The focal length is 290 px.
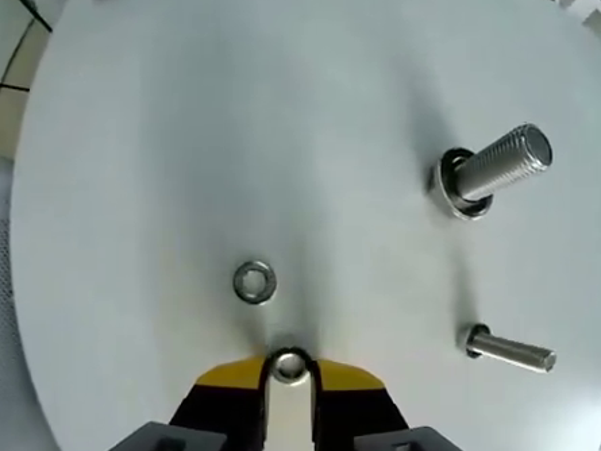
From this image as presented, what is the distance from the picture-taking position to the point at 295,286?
0.413 feet

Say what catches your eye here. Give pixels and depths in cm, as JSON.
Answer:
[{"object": "large upright bolt", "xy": [493, 165], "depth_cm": 9.4}, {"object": "small upright bolt", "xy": [509, 347], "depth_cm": 9.4}, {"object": "small washer", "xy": [291, 365], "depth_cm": 11.9}, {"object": "white table", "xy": [174, 110], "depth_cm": 13.5}]

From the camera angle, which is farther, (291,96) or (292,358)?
(291,96)

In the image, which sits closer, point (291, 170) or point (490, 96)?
point (291, 170)

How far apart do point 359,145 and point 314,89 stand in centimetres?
4.0

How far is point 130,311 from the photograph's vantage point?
0.385 feet

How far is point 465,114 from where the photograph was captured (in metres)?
0.15

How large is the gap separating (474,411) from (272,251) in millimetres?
156

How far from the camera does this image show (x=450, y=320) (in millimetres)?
129

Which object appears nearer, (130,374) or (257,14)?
(130,374)

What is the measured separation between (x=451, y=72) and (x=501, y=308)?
154 millimetres

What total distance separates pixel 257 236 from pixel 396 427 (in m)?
0.10

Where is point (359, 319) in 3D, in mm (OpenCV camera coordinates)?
(28, 43, 126)

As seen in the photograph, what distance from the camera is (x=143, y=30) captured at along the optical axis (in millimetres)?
144

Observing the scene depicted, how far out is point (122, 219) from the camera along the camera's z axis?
12.4 cm

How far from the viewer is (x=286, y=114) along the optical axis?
139 millimetres

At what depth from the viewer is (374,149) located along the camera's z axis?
0.14 meters

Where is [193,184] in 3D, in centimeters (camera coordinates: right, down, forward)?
(-5.1, -2.0, 13.0)
